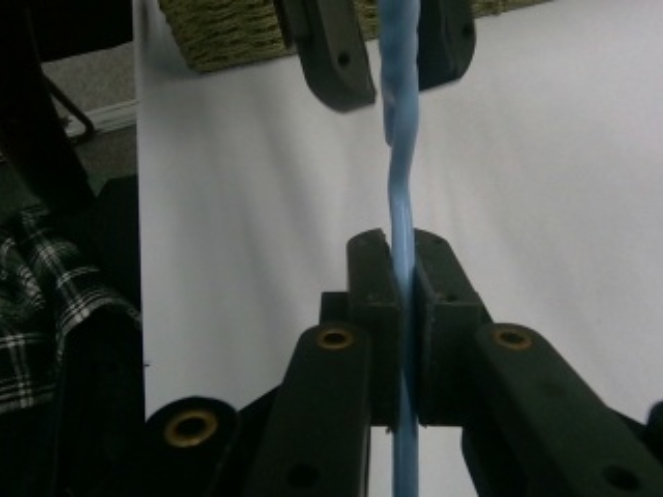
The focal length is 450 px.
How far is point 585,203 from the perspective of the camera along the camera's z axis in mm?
253

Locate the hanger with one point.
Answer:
(396, 156)

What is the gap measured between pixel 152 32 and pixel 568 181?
1.083 feet

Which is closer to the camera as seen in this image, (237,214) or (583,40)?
(237,214)

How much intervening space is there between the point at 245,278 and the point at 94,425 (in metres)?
0.118

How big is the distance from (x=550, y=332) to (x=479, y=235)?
6.4cm

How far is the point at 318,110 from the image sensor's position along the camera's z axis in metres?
0.309

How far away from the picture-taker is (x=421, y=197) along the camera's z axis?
267mm

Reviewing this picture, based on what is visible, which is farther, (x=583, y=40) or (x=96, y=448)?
(x=583, y=40)

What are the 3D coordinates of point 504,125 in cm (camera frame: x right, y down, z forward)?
(11.3, -8.0, 28.8)

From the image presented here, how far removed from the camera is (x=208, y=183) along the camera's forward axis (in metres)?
0.289

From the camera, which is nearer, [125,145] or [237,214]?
[237,214]

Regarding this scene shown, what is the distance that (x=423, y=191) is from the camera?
0.269 m

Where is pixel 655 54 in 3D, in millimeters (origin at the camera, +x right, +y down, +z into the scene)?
(227, -136, 303)

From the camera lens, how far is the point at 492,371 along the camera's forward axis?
6.8cm

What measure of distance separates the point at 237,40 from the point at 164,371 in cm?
22.6

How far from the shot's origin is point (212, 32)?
309 millimetres

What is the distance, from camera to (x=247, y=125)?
1.012ft
